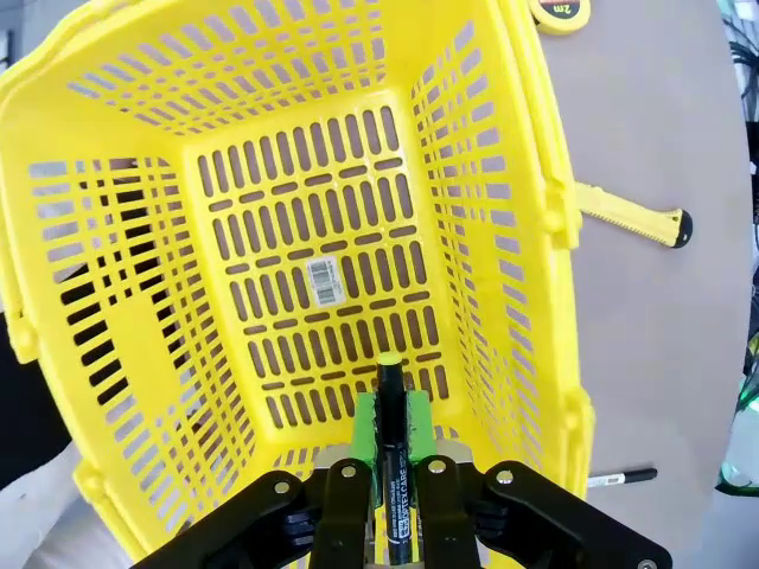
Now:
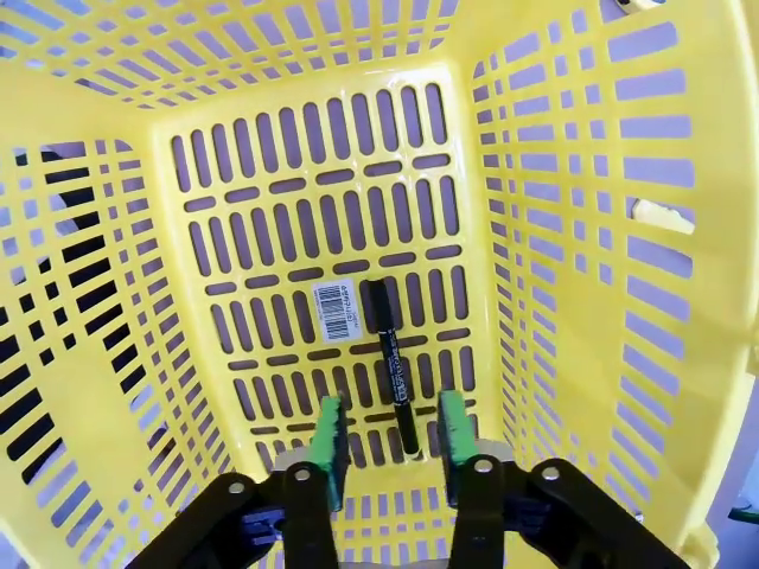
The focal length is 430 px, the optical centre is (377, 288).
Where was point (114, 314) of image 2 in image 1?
[159, 280]
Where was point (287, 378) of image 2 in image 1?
[289, 339]
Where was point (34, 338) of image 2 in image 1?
[105, 286]
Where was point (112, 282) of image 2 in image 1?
[157, 257]
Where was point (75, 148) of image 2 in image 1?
[130, 162]
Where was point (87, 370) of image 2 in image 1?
[139, 315]
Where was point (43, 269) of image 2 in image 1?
[112, 241]
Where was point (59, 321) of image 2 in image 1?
[122, 278]
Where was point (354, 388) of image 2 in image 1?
[341, 344]
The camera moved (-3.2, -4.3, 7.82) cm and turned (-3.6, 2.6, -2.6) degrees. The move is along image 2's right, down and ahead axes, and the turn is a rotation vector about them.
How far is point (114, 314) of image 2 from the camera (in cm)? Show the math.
In image 1: (159, 280)
Lens distortion: too large to triangulate
Estimated depth ≈ 19.0 cm
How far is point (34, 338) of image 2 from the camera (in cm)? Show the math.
In image 1: (105, 286)
Lens distortion: too large to triangulate
Estimated depth ≈ 13.5 cm
